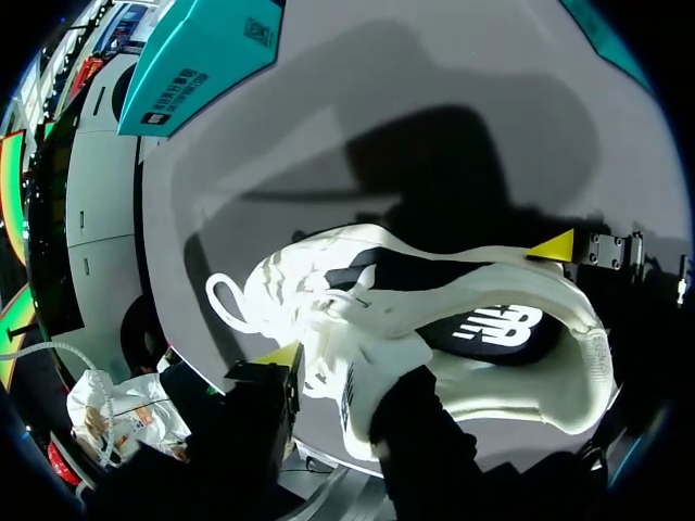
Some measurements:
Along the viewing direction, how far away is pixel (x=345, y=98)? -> 178 millimetres
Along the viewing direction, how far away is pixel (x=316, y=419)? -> 290 millimetres
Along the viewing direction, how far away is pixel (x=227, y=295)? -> 322 millimetres
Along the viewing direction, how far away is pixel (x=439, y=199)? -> 162 millimetres
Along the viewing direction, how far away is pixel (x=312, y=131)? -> 202 millimetres
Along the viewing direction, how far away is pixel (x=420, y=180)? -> 166 millimetres
